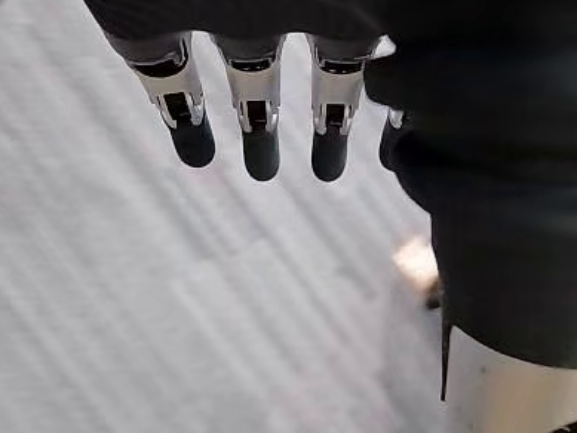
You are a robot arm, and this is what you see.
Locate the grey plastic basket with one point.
not found
Quick sanity check: the grey floor located at (45, 358) more than 100 centimetres out from the camera? Return a boolean.
false
